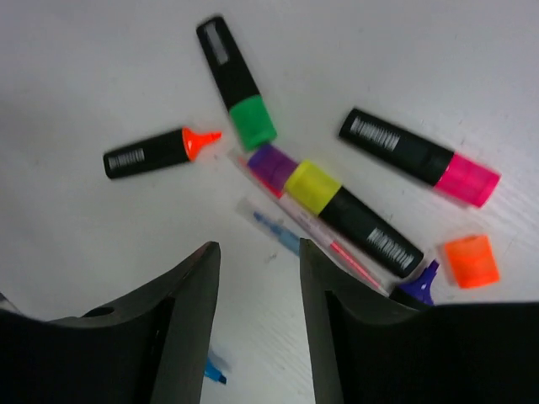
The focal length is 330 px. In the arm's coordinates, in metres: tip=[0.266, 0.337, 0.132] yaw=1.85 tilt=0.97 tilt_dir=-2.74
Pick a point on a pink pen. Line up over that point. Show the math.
Pink pen: at (309, 223)
Going straight down, the gripper lands at: (287, 241)
Error right in the image ~ 0.015 m
Error up in the image ~ 0.013 m
Image right, in the arm's axes = (cos(yaw), sin(yaw)) = (cos(1.85), sin(1.85)) = (-0.276, 0.961)
Image up, in the arm's axes = (-sin(yaw), cos(yaw)) = (-0.961, -0.276)
Move = error right * image right + error up * image up = 0.015 * (-0.276, 0.961) + 0.013 * (-0.961, -0.276) = (-0.017, 0.011) m
New position = tip + move = (0.266, 0.337) + (-0.017, 0.011) = (0.249, 0.348) m
Distance to move = sqrt((-0.017)**2 + 0.011**2) = 0.02025 m
Lined up before moving (within 0.02 m)? 0.02025 >= 0.02, so no
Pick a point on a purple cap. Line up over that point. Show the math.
Purple cap: at (272, 166)
Going straight down, the gripper lands at: (287, 241)
Error right in the image ~ -0.008 m
Error up in the image ~ 0.052 m
Image right, in the arm's axes = (cos(yaw), sin(yaw)) = (cos(1.85), sin(1.85)) = (-0.276, 0.961)
Image up, in the arm's axes = (-sin(yaw), cos(yaw)) = (-0.961, -0.276)
Move = error right * image right + error up * image up = -0.008 * (-0.276, 0.961) + 0.052 * (-0.961, -0.276) = (-0.048, -0.022) m
New position = tip + move = (0.266, 0.337) + (-0.048, -0.022) = (0.218, 0.315) m
Distance to move = sqrt((-0.048)**2 + (-0.022)**2) = 0.053 m
Lined up before moving (within 0.02 m)? 0.053 >= 0.02, so no
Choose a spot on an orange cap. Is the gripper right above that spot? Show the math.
Orange cap: at (472, 263)
Going straight down, the gripper lands at: (287, 241)
Error right in the image ~ 0.121 m
Error up in the image ~ -0.015 m
Image right, in the arm's axes = (cos(yaw), sin(yaw)) = (cos(1.85), sin(1.85)) = (-0.276, 0.961)
Image up, in the arm's axes = (-sin(yaw), cos(yaw)) = (-0.961, -0.276)
Move = error right * image right + error up * image up = 0.121 * (-0.276, 0.961) + (-0.015) * (-0.961, -0.276) = (-0.019, 0.120) m
New position = tip + move = (0.266, 0.337) + (-0.019, 0.120) = (0.247, 0.457) m
Distance to move = sqrt((-0.019)**2 + 0.120**2) = 0.121 m
Lined up (within 0.02 m)? 0.121 >= 0.02, so no
